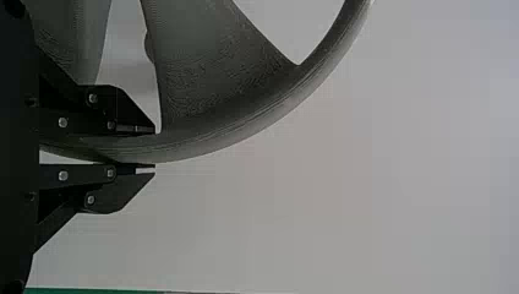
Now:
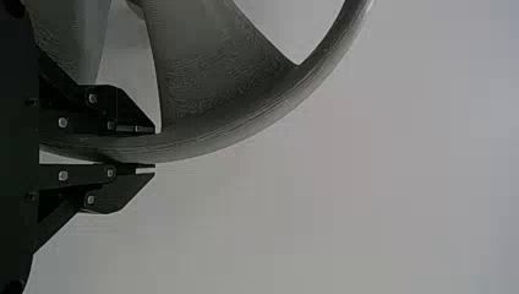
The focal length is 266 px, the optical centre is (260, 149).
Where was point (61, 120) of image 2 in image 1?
on the gripper
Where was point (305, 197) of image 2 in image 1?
[284, 192]
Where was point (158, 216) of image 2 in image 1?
[179, 210]
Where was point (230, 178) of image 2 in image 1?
[229, 180]
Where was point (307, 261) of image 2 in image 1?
[288, 238]
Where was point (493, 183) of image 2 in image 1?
[423, 176]
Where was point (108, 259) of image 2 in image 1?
[144, 242]
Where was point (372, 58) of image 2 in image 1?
[329, 89]
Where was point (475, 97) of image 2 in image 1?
[406, 114]
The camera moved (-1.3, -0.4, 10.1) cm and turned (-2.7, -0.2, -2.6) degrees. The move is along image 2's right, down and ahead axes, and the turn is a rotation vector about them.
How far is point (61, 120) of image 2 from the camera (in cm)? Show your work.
Same point in image 1: it moves with the camera, so can't triangulate
Depth by eye ~ 10.3 cm
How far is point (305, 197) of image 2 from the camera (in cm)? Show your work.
Same point in image 1: (284, 192)
Lens distortion: small
With the camera's turn undone = (284, 192) rotated by (2.7, 0.2, 2.6) degrees = (283, 180)
Disparity in x = 283 - 305 = -22 px
Pixels from centre = 283 - 260 = 23 px
Depth = (focal length * move right - pixels from centre * move ahead) / disparity = (266 * (-1.3) - 23 * 10.1) / (-22) = (-345.8 - 232.3) / (-22) = -578.1 / (-22) = 26.3 cm
